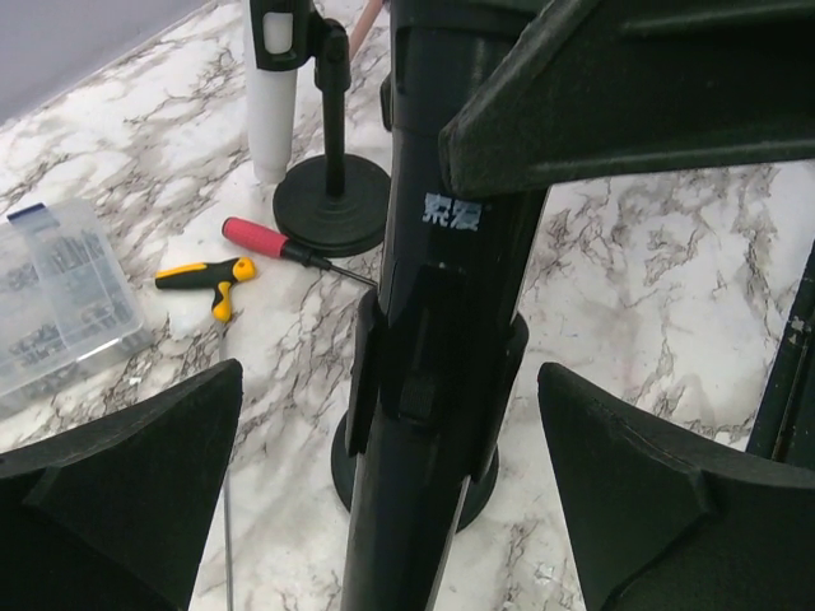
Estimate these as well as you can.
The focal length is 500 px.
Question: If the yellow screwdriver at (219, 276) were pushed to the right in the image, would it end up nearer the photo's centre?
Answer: yes

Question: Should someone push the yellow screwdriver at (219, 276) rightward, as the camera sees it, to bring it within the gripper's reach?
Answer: yes

